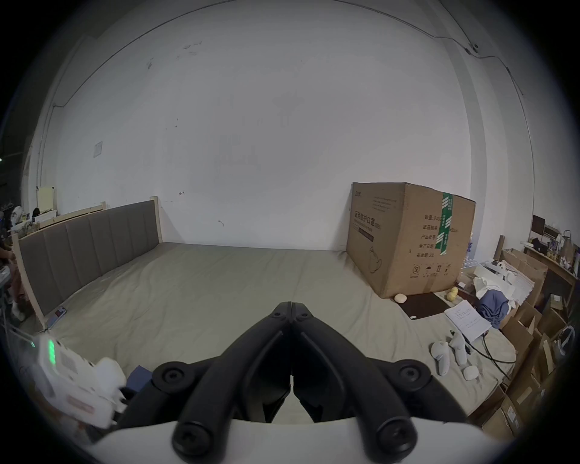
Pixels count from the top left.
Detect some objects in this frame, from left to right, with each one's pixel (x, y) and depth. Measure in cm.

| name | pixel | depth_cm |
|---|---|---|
| large cardboard box | [407, 239] | 58.5 |
| dark brown flat board | [419, 306] | 56.5 |

